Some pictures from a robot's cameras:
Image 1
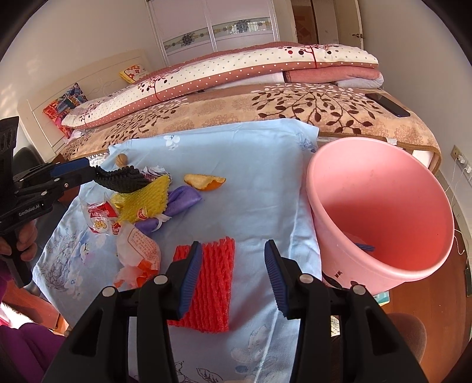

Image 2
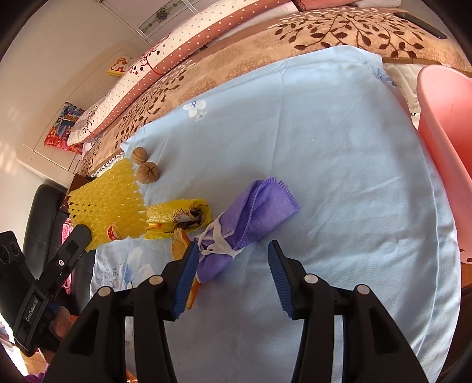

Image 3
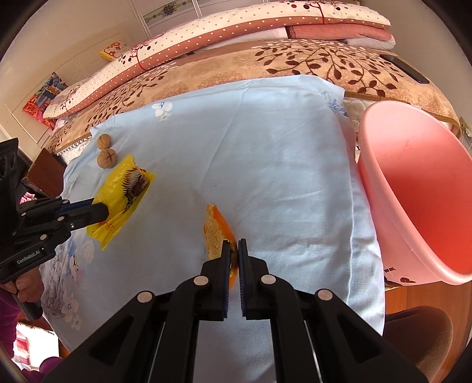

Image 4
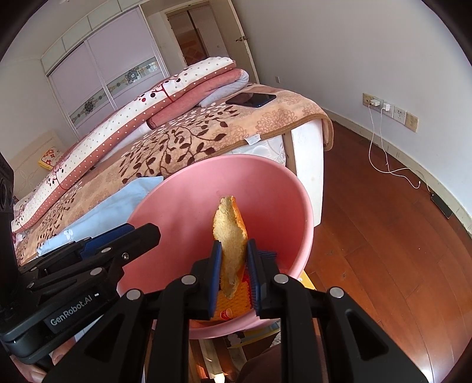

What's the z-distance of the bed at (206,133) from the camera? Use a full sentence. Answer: The bed at (206,133) lies at roughly 0.391 m from the camera.
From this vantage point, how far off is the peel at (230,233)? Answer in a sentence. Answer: The distance from the camera to the peel at (230,233) comes out to 0.126 m.
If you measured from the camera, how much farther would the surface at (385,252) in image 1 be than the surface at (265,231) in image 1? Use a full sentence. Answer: Relative to the surface at (265,231) in image 1, the surface at (385,252) in image 1 is further back by 0.067 m.
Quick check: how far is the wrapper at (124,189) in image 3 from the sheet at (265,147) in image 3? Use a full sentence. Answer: Measured point to point, the wrapper at (124,189) in image 3 and the sheet at (265,147) in image 3 are 0.149 m apart.
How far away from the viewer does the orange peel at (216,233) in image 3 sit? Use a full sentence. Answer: The estimated depth of the orange peel at (216,233) in image 3 from the camera is 0.130 m.
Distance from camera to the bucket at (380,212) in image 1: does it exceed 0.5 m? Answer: No.
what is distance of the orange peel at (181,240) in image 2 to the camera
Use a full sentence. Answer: The camera is separated from the orange peel at (181,240) in image 2 by 0.160 m.
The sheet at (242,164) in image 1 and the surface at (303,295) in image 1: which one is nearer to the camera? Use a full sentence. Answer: In the comparison between the sheet at (242,164) in image 1 and the surface at (303,295) in image 1, the closer to the camera is the surface at (303,295) in image 1.
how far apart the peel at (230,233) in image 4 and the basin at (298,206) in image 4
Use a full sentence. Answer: The peel at (230,233) in image 4 and the basin at (298,206) in image 4 are 0.076 m apart.
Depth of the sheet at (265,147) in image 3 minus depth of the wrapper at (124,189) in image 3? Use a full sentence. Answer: The front-to-back separation from the wrapper at (124,189) in image 3 back to the sheet at (265,147) in image 3 is 0.039 m.
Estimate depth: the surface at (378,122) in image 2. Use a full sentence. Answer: The z-distance from the camera to the surface at (378,122) in image 2 is 0.118 m.
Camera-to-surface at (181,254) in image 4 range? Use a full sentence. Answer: Looking through the camera, the surface at (181,254) in image 4 is about 0.286 m away.
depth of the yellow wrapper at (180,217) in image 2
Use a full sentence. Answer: By my estimate, the yellow wrapper at (180,217) in image 2 is 0.166 m from the camera.
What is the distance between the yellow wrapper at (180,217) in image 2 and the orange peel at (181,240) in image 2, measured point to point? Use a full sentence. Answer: The yellow wrapper at (180,217) in image 2 and the orange peel at (181,240) in image 2 are 0.022 m apart.
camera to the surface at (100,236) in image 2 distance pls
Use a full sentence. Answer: The surface at (100,236) in image 2 lies at roughly 0.117 m from the camera.
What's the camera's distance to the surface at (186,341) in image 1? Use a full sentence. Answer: Looking through the camera, the surface at (186,341) in image 1 is about 0.124 m away.
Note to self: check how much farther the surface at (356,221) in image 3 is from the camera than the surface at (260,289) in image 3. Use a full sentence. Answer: The additional distance from the camera to the surface at (356,221) in image 3, beyond the surface at (260,289) in image 3, is 0.040 m.
